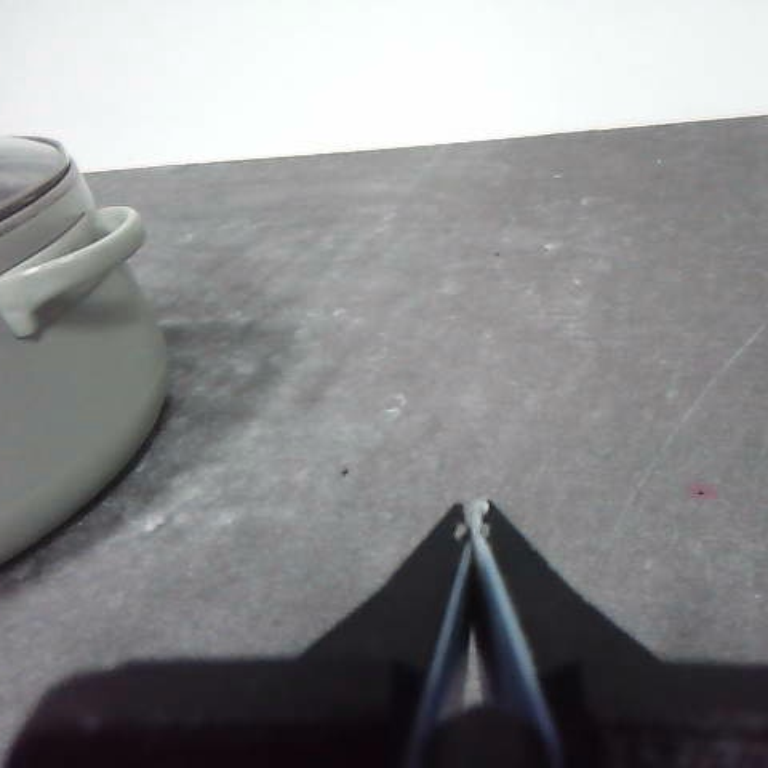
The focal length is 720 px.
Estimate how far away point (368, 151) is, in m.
0.795
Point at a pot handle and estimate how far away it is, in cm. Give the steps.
Location: (56, 271)
Edges: (2, 313), (139, 220)
Span in pixels = √((139 − 2)² + (313 − 220)²) = 166 px
Physical span ≈ 6.3 cm
Depth = focal length × physical span / span in pixels = 720 × 6.3 / 166 = 27.3 cm
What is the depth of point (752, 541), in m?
0.271
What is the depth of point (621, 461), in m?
0.317
